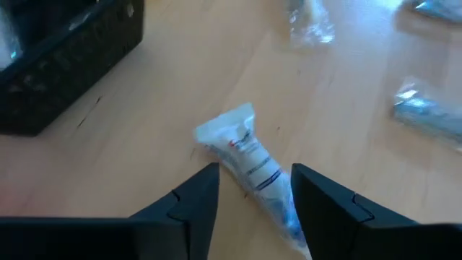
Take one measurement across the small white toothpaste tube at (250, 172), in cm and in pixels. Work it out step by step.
Actual size ≈ 7.7 cm
Endpoints: (220, 115), (287, 241)
Apparent size = sqrt((287 - 220)^2 + (241 - 115)^2) = 143 px
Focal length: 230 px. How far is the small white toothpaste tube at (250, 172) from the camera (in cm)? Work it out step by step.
Depth = focal length * actual size / apparent size = 230 * 7.7 / 143 = 12.4 cm
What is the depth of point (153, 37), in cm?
15.8
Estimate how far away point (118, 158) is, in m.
0.13
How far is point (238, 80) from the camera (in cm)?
15.6
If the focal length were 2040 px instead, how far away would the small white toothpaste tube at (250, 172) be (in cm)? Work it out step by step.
Depth = focal length * actual size / apparent size = 2040 * 7.7 / 143 = 109.8 cm
